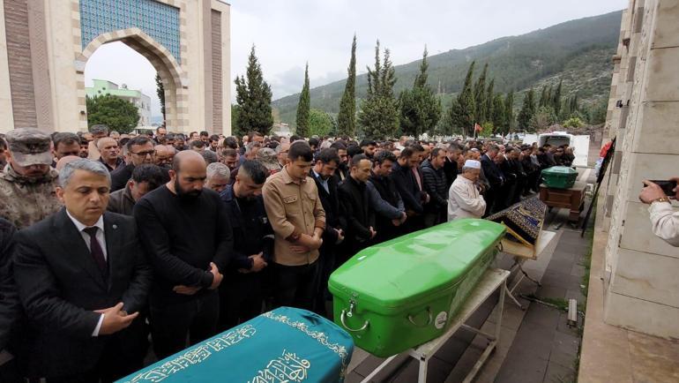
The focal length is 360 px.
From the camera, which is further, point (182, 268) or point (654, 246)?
point (654, 246)

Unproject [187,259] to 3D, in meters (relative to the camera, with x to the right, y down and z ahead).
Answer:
(-0.96, 0.43, 2.25)

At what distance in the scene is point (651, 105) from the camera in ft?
9.70

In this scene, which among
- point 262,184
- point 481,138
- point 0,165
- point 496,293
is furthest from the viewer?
point 481,138

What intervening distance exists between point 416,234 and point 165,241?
1.86 meters

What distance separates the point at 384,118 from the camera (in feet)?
96.1

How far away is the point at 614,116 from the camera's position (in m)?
10.6

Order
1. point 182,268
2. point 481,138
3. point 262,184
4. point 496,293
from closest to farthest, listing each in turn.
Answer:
point 182,268, point 262,184, point 496,293, point 481,138

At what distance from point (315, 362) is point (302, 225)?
1633 millimetres

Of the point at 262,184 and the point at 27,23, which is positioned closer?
the point at 262,184

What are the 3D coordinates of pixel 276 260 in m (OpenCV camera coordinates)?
(-0.54, 0.59, 3.04)

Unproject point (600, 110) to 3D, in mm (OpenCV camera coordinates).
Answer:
(40911, -12668, 55812)

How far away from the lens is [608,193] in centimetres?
606

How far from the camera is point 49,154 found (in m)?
2.33

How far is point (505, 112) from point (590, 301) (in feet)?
164

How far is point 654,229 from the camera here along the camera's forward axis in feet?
6.63

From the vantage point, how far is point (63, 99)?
42.0 feet

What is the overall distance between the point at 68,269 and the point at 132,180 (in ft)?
3.62

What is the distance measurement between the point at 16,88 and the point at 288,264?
46.1ft

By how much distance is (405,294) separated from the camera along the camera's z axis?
1.89 metres

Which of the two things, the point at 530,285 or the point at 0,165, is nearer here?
the point at 0,165

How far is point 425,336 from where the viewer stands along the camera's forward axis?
2098 millimetres

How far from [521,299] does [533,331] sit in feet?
2.37
